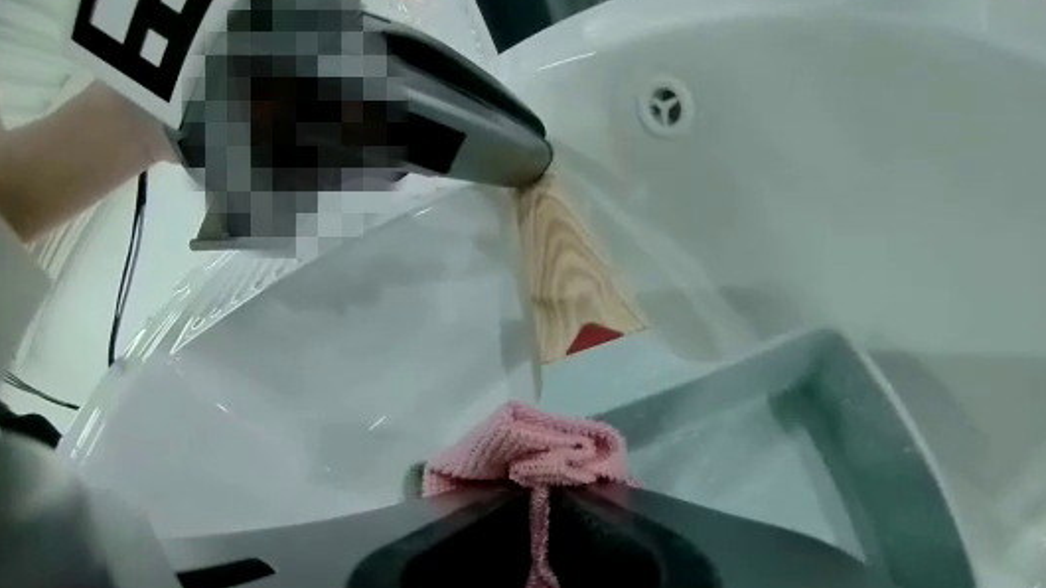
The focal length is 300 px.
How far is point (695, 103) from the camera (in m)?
0.096
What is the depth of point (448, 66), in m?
0.112
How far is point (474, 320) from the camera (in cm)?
19.3
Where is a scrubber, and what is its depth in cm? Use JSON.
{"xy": [523, 456], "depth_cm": 10.4}
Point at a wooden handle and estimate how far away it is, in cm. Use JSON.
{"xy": [569, 271], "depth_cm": 11.2}
